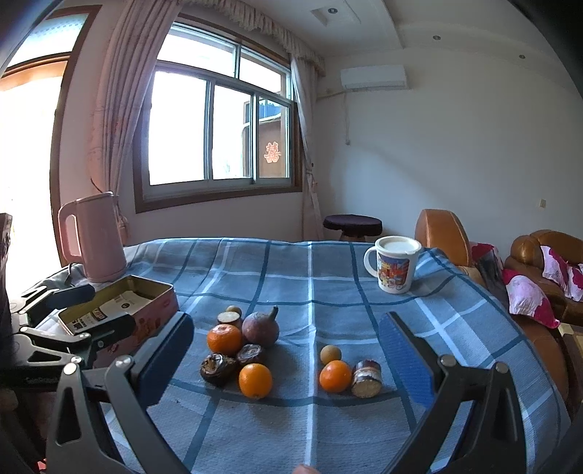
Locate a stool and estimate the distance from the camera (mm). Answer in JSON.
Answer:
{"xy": [352, 223], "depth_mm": 2094}

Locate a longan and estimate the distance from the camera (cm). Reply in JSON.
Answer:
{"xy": [331, 354], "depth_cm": 24.3}

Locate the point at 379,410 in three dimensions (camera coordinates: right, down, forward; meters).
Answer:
(0.099, 0.167, 0.172)

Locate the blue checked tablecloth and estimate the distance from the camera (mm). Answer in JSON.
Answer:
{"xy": [310, 284], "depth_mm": 457}

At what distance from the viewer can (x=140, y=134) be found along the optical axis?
1.015m

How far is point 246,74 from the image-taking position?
5.559 feet

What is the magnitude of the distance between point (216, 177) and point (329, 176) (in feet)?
4.956

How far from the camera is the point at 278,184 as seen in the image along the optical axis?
2.308 m

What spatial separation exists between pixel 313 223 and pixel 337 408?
2546 millimetres

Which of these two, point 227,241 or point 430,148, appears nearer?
point 227,241

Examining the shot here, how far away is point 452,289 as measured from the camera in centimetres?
32.2

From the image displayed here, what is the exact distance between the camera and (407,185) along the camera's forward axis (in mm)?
2139

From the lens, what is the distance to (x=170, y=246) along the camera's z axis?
57.5cm

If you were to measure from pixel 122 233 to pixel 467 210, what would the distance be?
2972 millimetres

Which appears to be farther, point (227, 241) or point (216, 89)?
point (216, 89)

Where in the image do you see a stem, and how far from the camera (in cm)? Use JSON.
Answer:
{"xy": [274, 313], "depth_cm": 28.5}

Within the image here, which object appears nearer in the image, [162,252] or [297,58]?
[162,252]

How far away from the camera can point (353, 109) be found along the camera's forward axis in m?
2.224

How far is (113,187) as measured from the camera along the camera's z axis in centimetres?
89.4

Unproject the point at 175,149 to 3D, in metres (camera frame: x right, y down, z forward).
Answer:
(-0.779, -0.716, 1.347)

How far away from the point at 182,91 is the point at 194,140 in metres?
0.426
